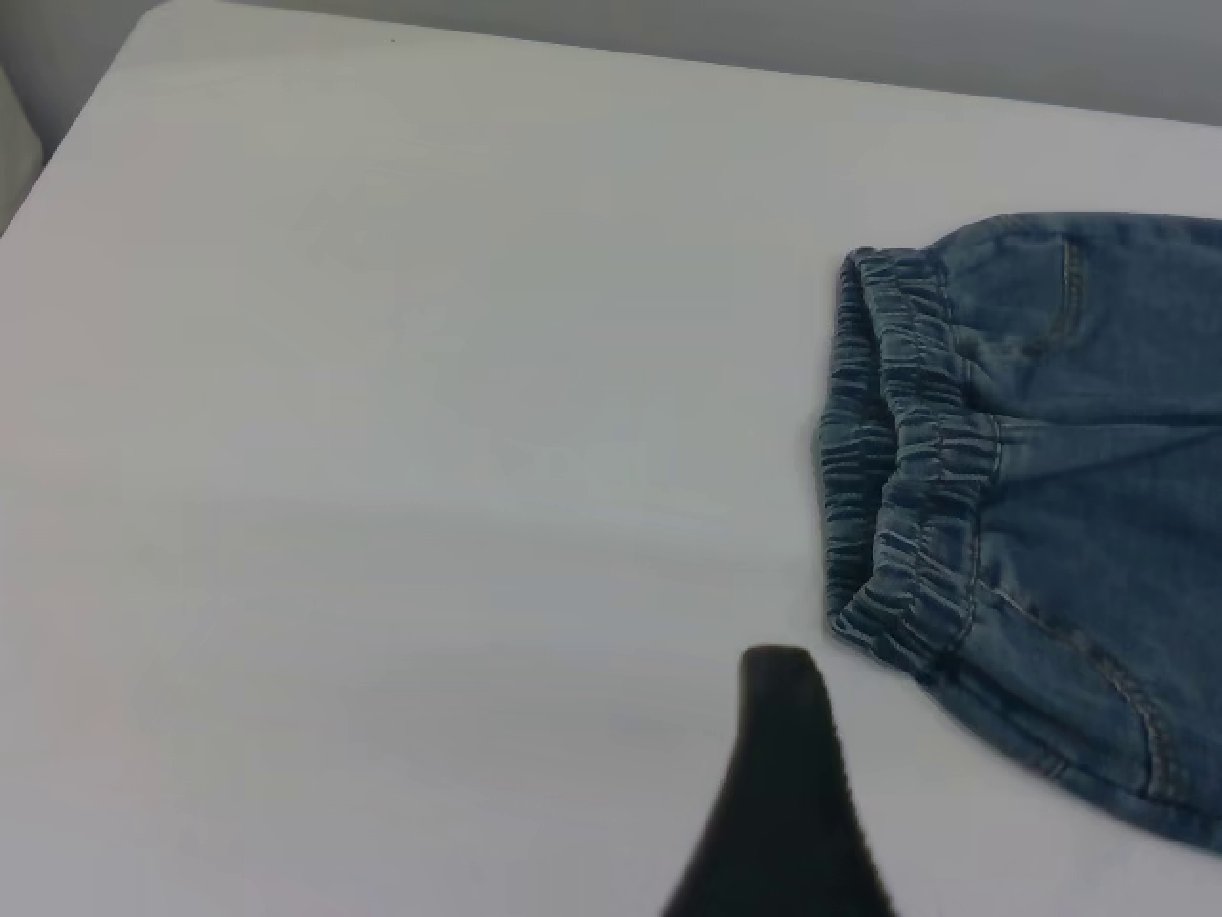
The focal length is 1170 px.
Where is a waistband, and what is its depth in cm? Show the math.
Location: (898, 480)
Opposite edges: (820, 464), (999, 464)
Size in pixels = 999 − 820 = 179 px
True size ≈ 8.3 cm
Depth = focal length × true size ÷ size in pixels = 1170 × 8.3 ÷ 179 = 54.3 cm
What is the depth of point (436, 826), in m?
0.439
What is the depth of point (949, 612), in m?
0.495
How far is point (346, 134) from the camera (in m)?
0.677
